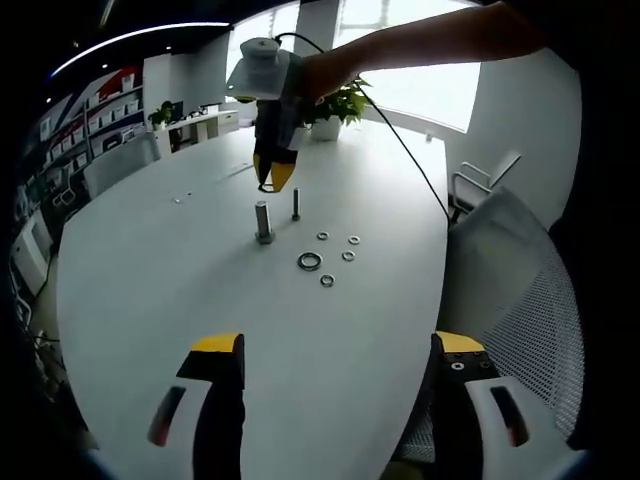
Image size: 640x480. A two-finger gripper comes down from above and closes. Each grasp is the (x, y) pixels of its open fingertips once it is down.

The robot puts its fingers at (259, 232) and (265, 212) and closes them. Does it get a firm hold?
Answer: No

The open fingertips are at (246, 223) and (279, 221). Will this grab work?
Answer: Yes

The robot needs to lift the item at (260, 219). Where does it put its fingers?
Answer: [[244, 222], [281, 219]]

